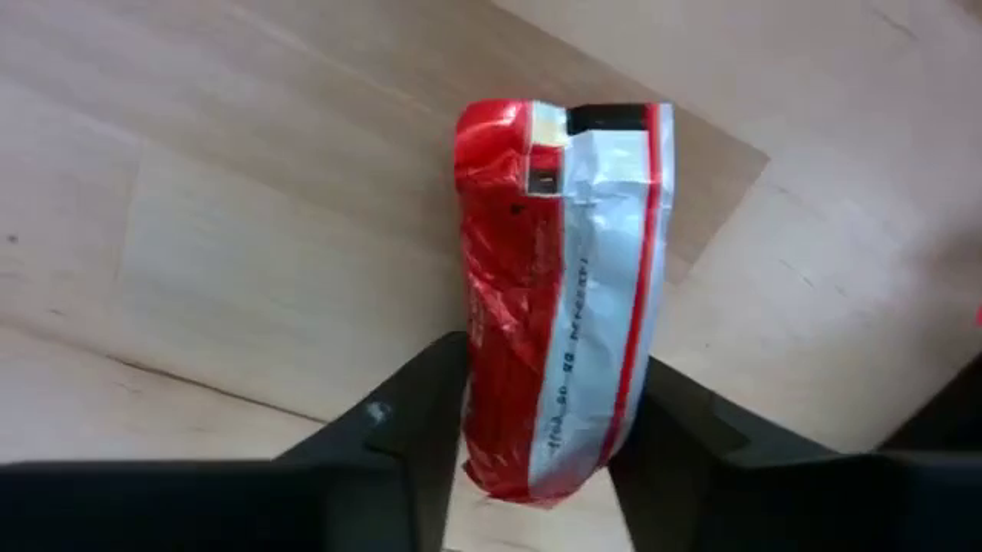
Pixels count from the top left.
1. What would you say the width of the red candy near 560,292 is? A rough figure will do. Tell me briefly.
The red candy near 560,292 has a width of 3 centimeters.
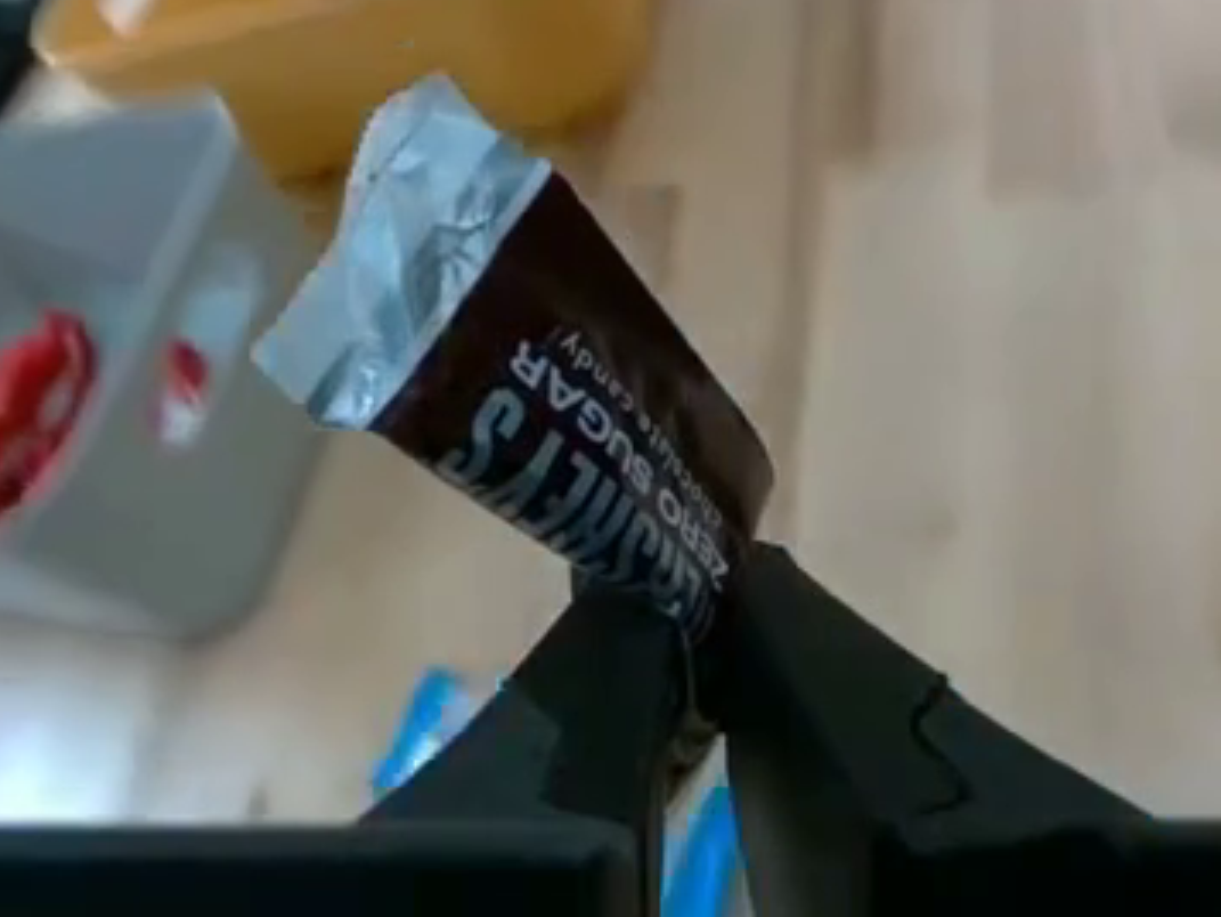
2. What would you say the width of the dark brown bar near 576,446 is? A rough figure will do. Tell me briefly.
The dark brown bar near 576,446 has a width of 2 centimeters.
